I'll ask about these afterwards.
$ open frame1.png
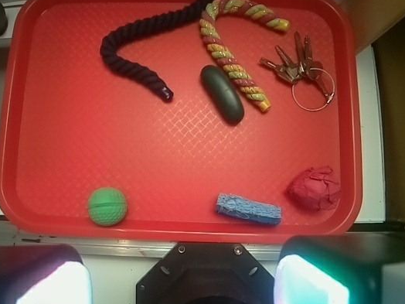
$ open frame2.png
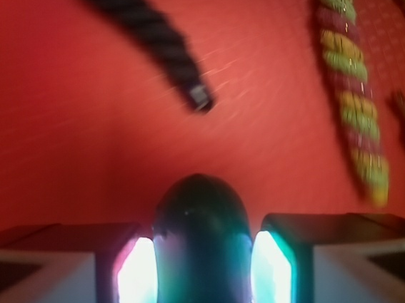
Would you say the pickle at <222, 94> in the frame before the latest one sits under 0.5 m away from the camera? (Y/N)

Y

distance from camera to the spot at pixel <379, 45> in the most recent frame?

0.126 m

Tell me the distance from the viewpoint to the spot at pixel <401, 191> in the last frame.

0.147 m

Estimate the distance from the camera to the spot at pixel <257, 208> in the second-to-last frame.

0.262 m

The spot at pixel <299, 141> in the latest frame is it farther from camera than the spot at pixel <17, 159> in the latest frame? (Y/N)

Y

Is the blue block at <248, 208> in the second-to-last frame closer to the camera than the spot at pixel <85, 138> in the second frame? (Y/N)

N

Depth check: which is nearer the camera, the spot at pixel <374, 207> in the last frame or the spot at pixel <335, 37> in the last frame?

The spot at pixel <335, 37> in the last frame

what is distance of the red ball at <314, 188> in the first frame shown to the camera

0.267 m

